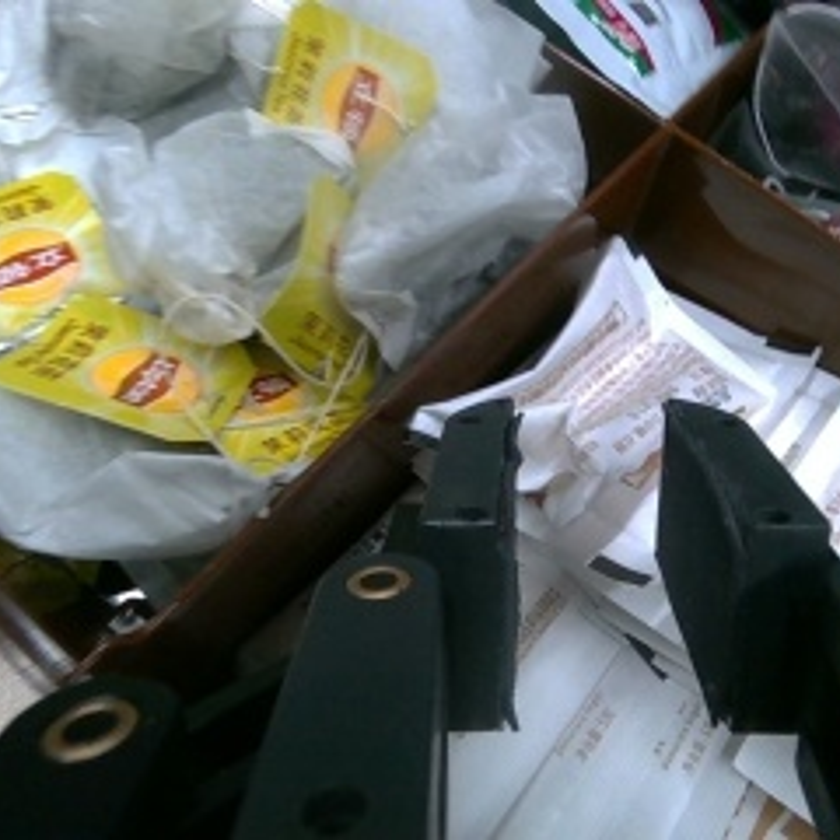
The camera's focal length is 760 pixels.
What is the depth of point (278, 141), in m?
0.136
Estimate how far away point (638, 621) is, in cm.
12.3
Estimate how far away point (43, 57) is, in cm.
13.8
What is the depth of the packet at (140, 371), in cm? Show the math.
Physical size ~ 3.2 cm
Edges: (37, 337), (240, 404)
Size in the image = sqrt((240 - 37)**2 + (404 - 337)**2) = 214 px
Distance from the camera = focal length * physical size / size in the image = 760 * 3.2 / 214 = 11.4 cm
